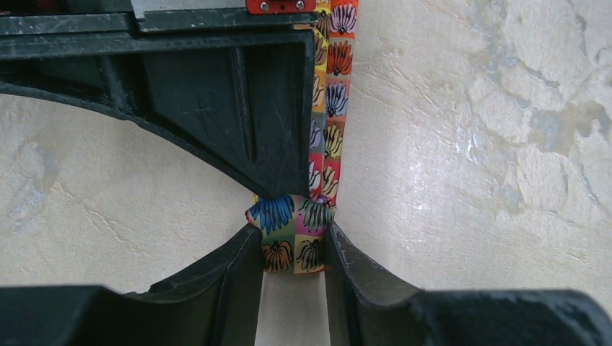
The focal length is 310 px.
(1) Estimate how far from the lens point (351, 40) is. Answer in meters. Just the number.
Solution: 0.172
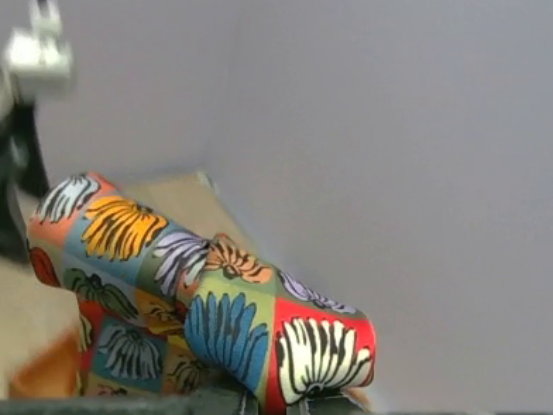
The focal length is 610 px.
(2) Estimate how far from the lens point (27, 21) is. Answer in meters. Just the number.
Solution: 0.794
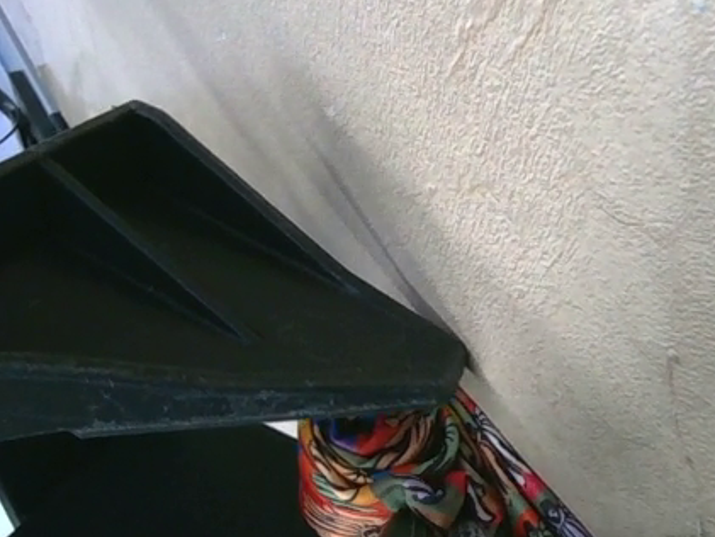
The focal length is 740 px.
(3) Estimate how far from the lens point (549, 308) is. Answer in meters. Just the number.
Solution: 0.106
